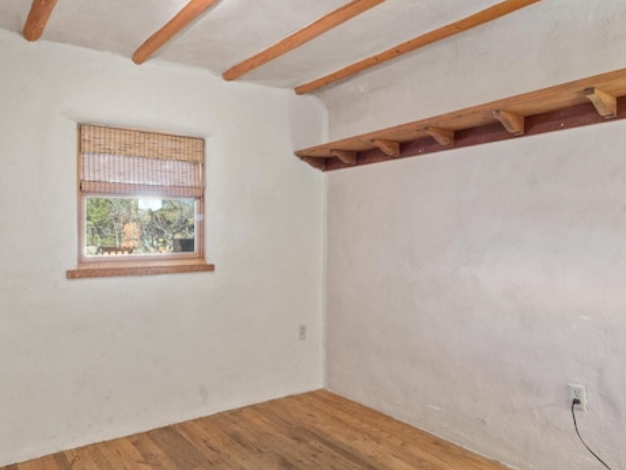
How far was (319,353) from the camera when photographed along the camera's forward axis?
384 centimetres

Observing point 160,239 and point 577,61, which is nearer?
point 577,61

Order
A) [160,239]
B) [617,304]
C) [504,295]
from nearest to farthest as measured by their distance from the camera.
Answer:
[617,304], [504,295], [160,239]

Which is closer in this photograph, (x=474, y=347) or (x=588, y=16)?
(x=588, y=16)

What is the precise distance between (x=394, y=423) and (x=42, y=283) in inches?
95.4

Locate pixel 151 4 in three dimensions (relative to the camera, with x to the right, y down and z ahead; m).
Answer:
(-0.80, -1.13, 2.26)

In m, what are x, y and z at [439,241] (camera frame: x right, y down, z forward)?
(0.79, 0.04, 3.01)

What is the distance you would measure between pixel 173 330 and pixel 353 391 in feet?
4.86

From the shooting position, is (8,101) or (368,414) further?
(368,414)

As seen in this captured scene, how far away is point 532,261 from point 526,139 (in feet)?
2.13

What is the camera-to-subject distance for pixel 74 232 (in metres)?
2.66

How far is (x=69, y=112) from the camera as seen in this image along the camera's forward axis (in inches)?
104

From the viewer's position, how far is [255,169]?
347 cm

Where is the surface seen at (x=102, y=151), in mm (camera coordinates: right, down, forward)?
(-1323, -523, 2816)

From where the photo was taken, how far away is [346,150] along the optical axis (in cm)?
343

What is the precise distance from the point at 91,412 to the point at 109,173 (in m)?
1.49

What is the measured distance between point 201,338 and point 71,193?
1.28 m

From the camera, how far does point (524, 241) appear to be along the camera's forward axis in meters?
2.59

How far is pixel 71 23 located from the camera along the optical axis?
2.41m

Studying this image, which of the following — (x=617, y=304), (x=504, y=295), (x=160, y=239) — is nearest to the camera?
(x=617, y=304)

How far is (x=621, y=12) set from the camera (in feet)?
7.36

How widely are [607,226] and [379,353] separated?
1668 millimetres

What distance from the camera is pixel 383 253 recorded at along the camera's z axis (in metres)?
3.36
